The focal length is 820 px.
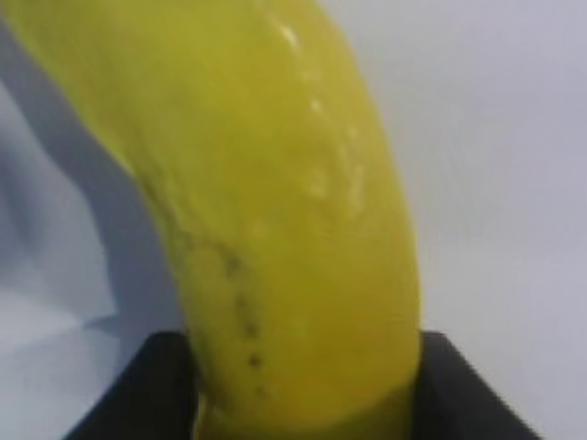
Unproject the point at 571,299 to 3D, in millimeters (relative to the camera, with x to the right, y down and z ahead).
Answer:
(47, 13, 141)

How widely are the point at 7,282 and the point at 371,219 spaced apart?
6.9cm

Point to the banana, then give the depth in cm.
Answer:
(249, 139), 9.1 cm

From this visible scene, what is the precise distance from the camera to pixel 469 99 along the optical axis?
131 mm

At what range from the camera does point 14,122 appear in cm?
12.7

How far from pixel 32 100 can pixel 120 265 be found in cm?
3.0

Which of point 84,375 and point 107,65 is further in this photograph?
point 84,375

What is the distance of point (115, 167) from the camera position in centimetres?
13.0

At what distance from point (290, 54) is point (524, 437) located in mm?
49

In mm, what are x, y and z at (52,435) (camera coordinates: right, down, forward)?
(-41, 37, 142)

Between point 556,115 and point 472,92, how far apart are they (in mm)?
14

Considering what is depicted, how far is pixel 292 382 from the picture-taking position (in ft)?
0.317

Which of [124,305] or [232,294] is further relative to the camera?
[124,305]

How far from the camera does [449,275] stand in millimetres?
138

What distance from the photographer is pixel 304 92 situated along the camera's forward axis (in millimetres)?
91

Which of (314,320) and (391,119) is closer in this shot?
(314,320)

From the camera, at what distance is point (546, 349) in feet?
0.468

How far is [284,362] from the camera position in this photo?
9.6cm
